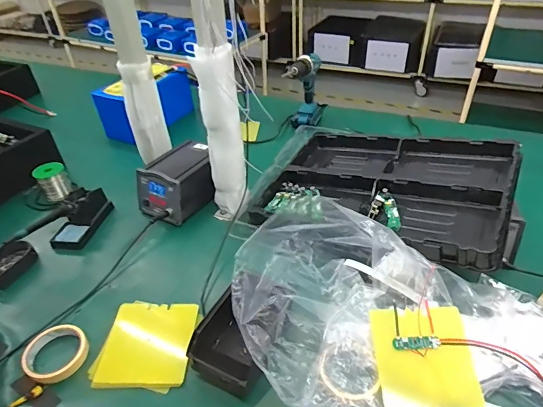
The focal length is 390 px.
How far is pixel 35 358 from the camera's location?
1.930ft

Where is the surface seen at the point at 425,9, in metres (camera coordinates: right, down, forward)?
(0.995, -1.256, 2.524)

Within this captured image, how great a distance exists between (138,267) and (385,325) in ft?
1.547

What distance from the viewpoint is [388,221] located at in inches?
27.88

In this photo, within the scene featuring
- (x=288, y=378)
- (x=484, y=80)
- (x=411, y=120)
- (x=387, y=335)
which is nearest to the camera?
(x=288, y=378)

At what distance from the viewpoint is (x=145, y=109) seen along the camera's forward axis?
0.828m

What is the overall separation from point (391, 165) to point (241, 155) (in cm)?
31.9

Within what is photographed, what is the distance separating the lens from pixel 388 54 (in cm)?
258.7

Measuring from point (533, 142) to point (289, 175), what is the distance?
66.8cm

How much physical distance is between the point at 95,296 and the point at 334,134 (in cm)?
66.6

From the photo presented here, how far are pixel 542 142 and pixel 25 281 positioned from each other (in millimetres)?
1251

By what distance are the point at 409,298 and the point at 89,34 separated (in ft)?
7.262

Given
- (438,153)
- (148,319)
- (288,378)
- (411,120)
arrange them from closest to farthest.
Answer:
(288,378) < (148,319) < (438,153) < (411,120)

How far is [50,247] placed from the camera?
0.820m

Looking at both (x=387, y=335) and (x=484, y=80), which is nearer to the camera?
(x=387, y=335)

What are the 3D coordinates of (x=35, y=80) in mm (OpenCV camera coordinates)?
(-840, -438, 1393)

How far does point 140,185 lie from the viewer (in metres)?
0.835

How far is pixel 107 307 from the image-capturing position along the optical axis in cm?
68.1

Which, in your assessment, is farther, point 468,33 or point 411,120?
point 468,33

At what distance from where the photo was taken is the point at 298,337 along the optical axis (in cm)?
55.0

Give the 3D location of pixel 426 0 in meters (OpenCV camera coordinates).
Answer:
(0.978, -1.278, 2.459)

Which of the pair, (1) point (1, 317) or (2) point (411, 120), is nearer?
(1) point (1, 317)

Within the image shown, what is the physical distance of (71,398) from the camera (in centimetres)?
54.3
